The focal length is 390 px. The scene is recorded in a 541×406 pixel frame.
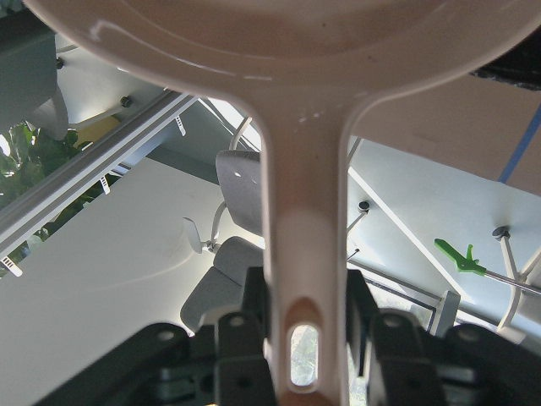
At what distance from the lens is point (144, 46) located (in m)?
0.138

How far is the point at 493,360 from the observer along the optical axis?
0.305ft

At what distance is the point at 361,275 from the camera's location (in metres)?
0.141

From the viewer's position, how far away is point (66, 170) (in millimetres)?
716

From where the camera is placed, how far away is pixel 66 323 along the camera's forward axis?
53.89 inches

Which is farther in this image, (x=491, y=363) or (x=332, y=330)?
(x=332, y=330)

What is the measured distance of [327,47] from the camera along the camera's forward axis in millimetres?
152

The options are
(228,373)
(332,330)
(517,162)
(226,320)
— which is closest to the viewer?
(228,373)

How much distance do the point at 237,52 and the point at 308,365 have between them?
0.405 feet

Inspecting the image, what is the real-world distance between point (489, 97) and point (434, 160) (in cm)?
10.7

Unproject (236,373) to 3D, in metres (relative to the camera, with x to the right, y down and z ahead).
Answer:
(-0.008, 0.037, 0.084)

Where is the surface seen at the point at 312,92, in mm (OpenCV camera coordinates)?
(13, -36, 130)

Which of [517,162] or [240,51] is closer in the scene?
[240,51]

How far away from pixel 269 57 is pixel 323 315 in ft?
0.320

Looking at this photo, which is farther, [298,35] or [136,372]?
[298,35]

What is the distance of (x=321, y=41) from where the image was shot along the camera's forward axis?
0.499 ft

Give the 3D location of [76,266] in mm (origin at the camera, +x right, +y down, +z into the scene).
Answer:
(-759, 245, 1499)

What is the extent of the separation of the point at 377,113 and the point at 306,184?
423mm

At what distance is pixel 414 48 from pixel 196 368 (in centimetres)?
12.8

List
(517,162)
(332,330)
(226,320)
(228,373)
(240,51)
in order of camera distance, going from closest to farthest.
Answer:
1. (228,373)
2. (226,320)
3. (332,330)
4. (240,51)
5. (517,162)

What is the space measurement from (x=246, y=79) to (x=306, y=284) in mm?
74

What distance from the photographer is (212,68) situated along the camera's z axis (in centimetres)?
14.0

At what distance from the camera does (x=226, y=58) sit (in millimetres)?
148
